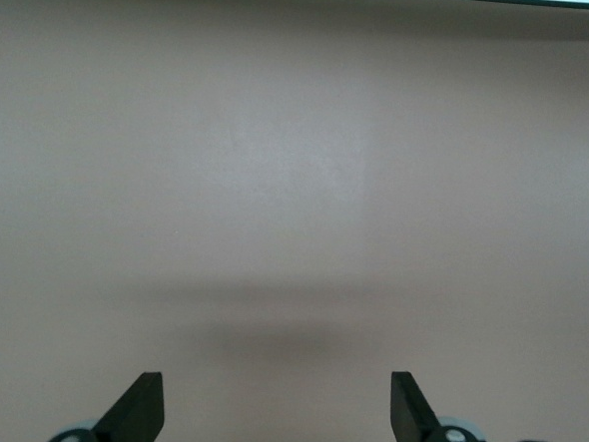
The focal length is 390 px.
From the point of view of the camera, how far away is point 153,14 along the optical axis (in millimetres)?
553

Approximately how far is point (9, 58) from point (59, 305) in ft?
1.15

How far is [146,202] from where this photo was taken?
1.833 ft

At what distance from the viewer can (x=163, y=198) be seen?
22.03 inches

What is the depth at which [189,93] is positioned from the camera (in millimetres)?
558

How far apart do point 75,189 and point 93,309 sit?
175 mm

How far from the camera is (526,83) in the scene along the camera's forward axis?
22.83 inches

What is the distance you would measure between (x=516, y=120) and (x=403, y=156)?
0.603 ft

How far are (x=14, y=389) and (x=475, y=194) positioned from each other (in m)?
0.74

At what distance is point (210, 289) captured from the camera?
0.56 m

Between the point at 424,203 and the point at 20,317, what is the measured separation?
24.08 inches

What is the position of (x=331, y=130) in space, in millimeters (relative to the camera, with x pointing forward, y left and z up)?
(568, -55, 133)

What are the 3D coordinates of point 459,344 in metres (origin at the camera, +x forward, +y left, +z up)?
(0.584, -0.255, -0.191)

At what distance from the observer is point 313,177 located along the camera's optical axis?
0.57m

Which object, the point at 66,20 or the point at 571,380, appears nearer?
the point at 66,20

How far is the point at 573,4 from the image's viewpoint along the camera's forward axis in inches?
22.31

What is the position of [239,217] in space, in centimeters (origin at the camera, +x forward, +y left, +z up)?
(56.5, 8.0, 0.6)

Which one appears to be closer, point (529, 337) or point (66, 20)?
point (66, 20)

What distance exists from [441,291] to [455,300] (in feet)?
0.09

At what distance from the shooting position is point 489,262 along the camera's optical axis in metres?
0.58
